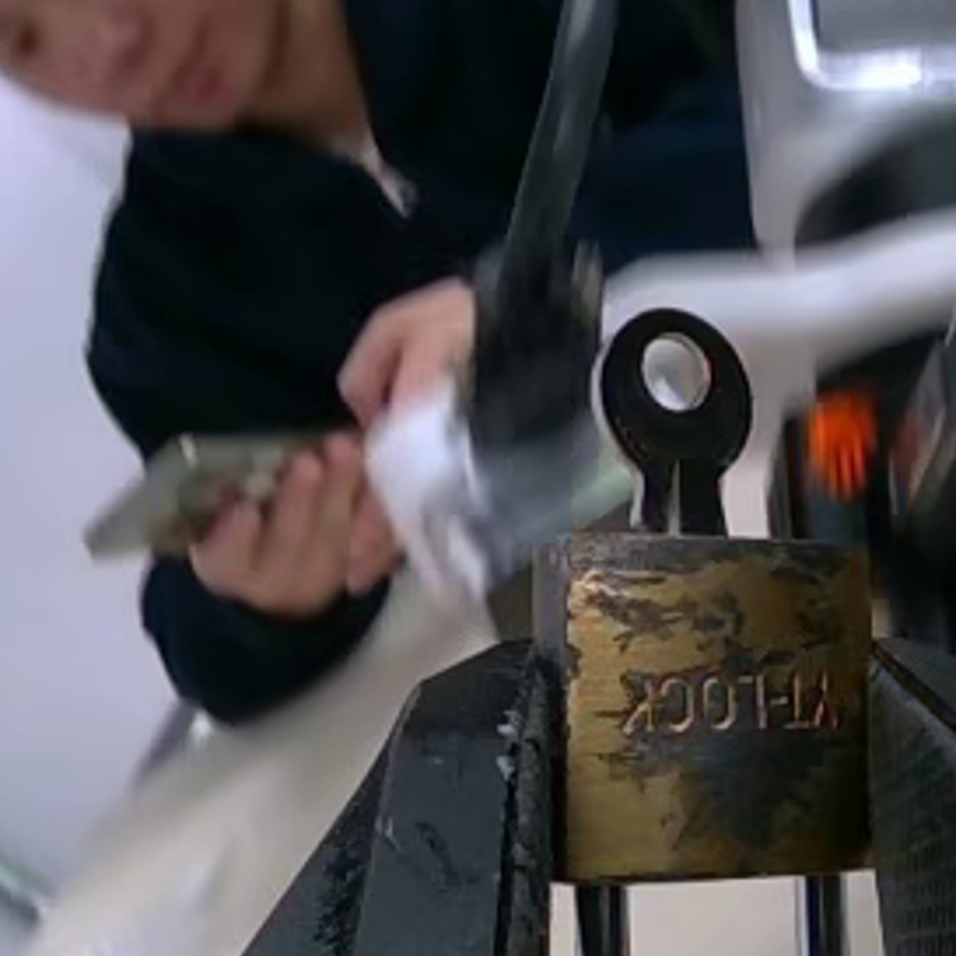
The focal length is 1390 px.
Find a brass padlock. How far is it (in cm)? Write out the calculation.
Position in the image: (712, 709)
Endpoints: (700, 537), (716, 877)
Size in the image = sqrt((716 - 700)^2 + (877 - 537)^2) = 340 px
Physical size: about 2.4 cm
Depth = focal length * physical size / size in the image = 1390 * 2.4 / 340 = 9.8 cm
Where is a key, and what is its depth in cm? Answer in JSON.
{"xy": [677, 397], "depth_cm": 13.7}
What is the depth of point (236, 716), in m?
0.861
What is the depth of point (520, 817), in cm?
7.6
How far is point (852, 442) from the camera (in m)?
0.181
